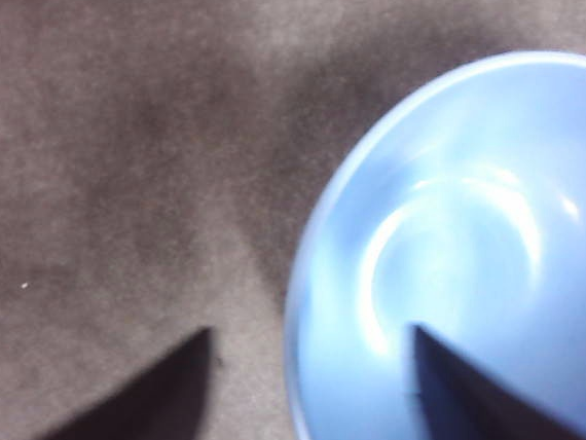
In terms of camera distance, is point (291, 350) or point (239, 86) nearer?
point (291, 350)

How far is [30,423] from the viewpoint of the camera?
145 mm

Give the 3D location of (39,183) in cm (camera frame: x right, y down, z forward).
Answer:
(-7.5, -1.1, 14.2)

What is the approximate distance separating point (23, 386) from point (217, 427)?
0.060m

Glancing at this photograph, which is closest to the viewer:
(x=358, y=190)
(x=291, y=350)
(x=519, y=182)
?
(x=291, y=350)

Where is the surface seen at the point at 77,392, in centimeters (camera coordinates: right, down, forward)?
(-6.6, 5.3, 14.7)

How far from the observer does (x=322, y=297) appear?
134mm

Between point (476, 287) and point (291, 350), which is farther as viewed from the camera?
point (476, 287)

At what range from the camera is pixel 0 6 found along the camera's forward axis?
0.138m

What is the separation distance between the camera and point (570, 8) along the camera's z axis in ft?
0.568

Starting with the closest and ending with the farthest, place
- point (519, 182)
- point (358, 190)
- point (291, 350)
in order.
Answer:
point (291, 350) → point (358, 190) → point (519, 182)

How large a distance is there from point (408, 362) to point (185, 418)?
0.269ft

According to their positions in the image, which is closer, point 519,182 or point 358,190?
point 358,190

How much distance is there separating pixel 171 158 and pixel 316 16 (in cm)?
6.7

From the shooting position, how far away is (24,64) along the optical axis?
140mm

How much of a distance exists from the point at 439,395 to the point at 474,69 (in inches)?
2.84

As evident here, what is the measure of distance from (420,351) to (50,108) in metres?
0.124

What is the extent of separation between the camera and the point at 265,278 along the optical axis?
15.6 centimetres

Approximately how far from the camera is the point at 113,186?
0.480 ft

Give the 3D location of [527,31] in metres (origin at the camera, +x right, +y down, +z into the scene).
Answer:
(0.086, -0.069, 0.170)

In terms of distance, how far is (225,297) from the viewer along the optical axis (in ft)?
0.506

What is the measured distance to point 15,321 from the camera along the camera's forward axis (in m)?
0.143

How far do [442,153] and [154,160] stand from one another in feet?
0.292
